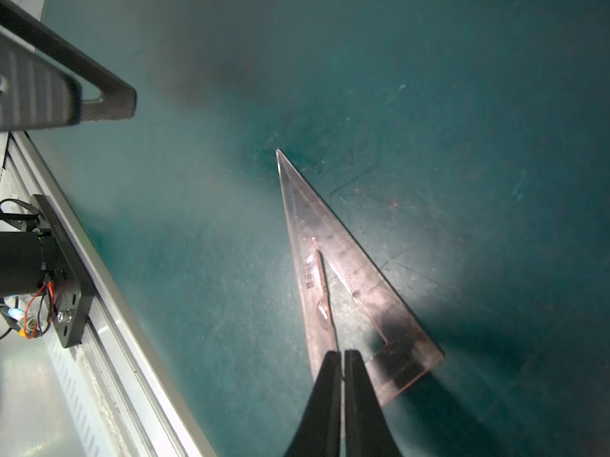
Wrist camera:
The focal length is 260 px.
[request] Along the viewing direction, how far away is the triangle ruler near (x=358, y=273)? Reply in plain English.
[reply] 0.117m.
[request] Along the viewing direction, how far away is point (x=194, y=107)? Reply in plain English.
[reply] 0.197m.
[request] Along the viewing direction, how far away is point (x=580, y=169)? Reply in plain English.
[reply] 0.075m.
